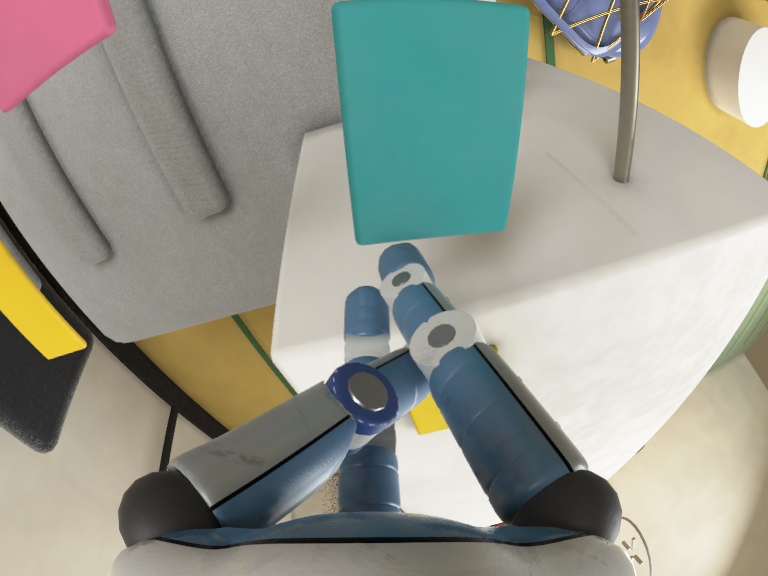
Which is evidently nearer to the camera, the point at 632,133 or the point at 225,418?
the point at 632,133

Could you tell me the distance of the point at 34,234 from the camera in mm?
533

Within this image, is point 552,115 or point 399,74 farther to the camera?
point 552,115

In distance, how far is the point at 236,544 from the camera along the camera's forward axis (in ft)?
0.100

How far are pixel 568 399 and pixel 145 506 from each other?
36.5cm

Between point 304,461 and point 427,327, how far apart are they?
0.046 m

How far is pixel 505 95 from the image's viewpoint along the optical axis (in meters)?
0.118

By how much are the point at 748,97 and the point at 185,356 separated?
2.673m

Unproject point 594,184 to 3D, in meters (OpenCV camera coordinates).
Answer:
(0.183, -0.090, 0.273)

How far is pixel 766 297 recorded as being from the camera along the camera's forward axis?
173.4 cm

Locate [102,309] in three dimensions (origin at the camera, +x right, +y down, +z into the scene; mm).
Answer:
(-683, 52, 702)

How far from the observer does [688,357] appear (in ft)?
1.075

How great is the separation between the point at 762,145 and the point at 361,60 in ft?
7.697

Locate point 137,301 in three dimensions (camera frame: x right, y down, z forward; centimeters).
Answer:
(-56.3, 3.1, 70.3)

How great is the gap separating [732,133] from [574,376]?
6.013ft

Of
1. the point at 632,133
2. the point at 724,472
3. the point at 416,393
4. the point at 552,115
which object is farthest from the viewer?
the point at 724,472

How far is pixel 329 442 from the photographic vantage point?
6.6 cm

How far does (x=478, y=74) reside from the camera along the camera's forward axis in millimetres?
112

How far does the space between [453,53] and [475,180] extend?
2.08 inches

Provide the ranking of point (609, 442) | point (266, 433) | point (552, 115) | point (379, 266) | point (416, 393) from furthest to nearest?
1. point (609, 442)
2. point (552, 115)
3. point (379, 266)
4. point (416, 393)
5. point (266, 433)

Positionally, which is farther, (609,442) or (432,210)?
(609,442)

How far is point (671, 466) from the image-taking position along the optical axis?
2.005m

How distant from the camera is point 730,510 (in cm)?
152.4
